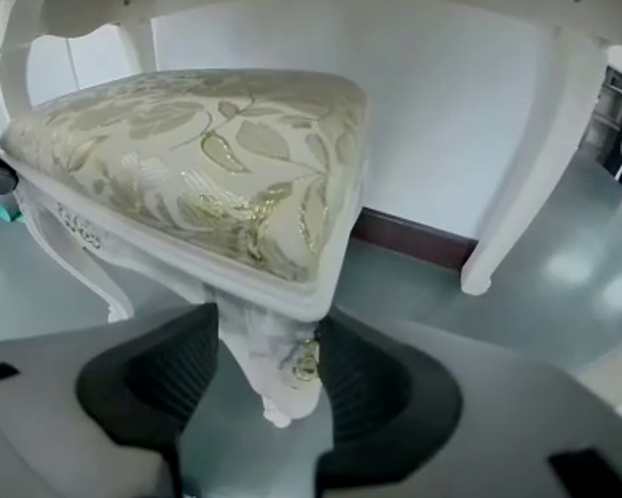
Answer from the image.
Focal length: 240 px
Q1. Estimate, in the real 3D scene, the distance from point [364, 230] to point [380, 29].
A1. 454 mm.

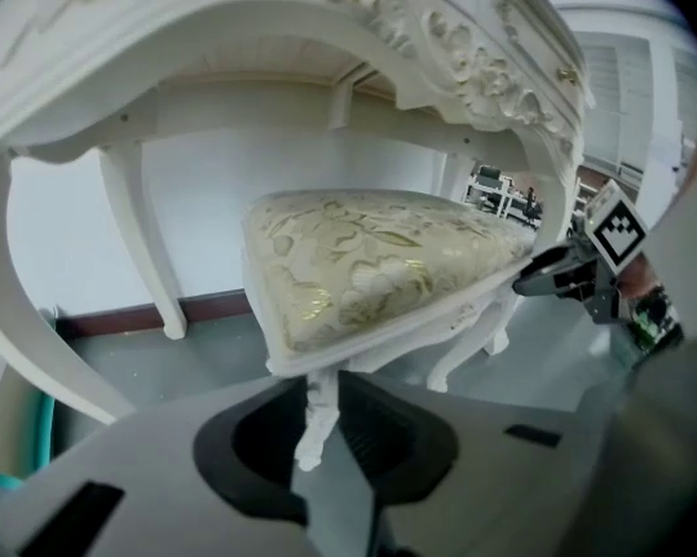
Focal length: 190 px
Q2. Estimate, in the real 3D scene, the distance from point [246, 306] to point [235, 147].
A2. 483 mm.

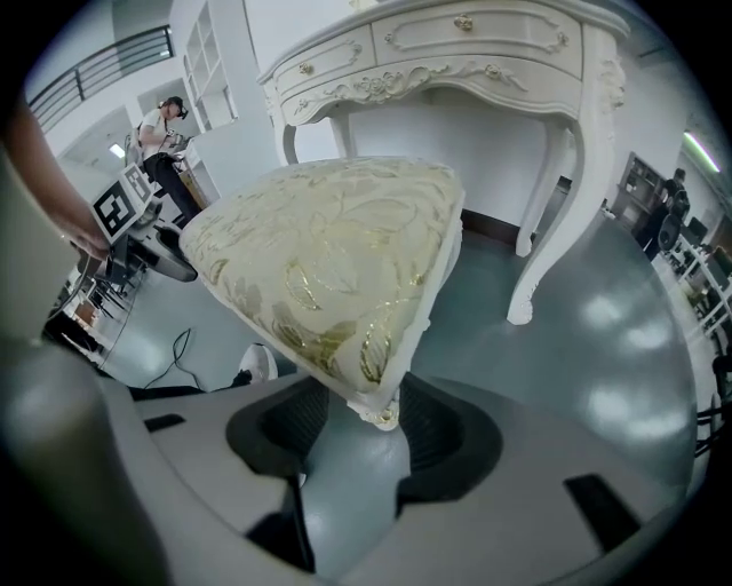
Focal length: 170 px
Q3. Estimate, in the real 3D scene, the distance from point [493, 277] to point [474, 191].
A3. 390 mm.

